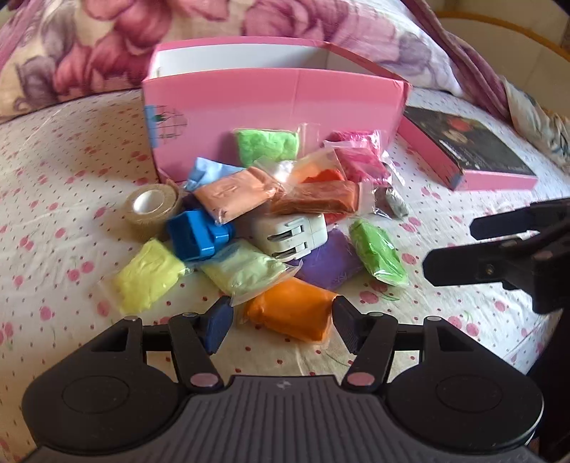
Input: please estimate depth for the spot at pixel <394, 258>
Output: 7.4 inches
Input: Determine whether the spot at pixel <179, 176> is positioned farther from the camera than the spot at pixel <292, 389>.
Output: Yes
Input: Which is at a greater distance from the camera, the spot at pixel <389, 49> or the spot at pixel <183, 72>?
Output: The spot at pixel <389, 49>
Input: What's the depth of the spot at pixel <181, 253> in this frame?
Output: 6.9 inches
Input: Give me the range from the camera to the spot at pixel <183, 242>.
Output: 6.8 inches
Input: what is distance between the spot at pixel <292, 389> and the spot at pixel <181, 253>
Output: 5.5 inches
